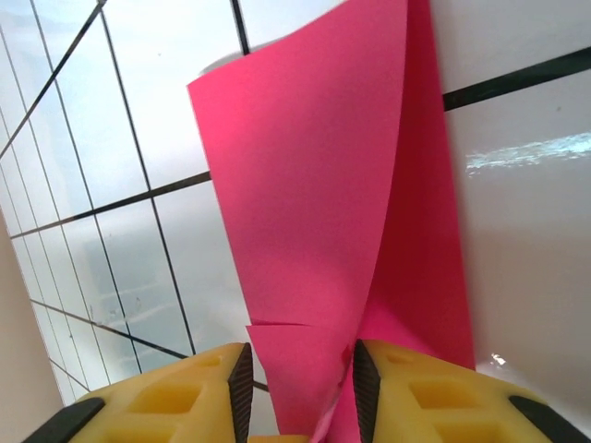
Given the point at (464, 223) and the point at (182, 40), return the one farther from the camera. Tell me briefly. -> The farther one is the point at (182, 40).
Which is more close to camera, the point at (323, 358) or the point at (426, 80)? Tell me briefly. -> The point at (426, 80).
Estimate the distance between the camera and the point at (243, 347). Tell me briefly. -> I'd say 8.5 cm.
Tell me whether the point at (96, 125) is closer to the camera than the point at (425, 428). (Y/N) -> N.
